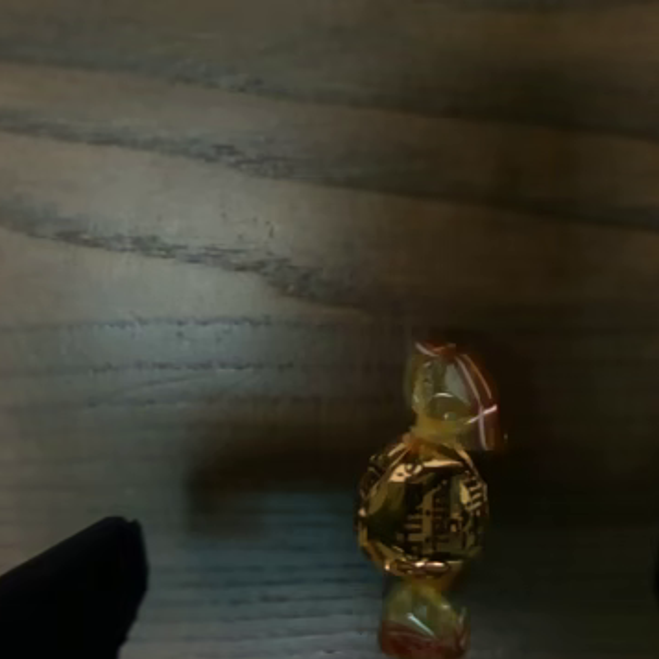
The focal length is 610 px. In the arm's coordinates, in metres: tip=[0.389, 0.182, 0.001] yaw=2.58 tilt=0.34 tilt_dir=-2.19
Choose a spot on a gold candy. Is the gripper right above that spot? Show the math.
Gold candy: pixel (427, 499)
Where the gripper would land: (409, 523)
Offset right in the picture ≈ 0.003 m
Offset up in the picture ≈ 0.004 m
Picture right, in the arm's axes = (cos(yaw), sin(yaw)) = (cos(2.58), sin(2.58)) = (-0.846, 0.533)
Picture up, in the arm's axes = (-sin(yaw), cos(yaw)) = (-0.533, -0.846)
Move = offset right × picture right + offset up × picture up = 0.003 × (-0.846, 0.533) + 0.004 × (-0.533, -0.846) = (-0.005, -0.002) m
New position = tip + move = (0.389, 0.182) + (-0.005, -0.002) = (0.384, 0.180) m
Length of the move = √((-0.005)² + (-0.002)²) = 0.005 m
Lined up (within 0.02 m)? 0.005 < 0.02, so yes
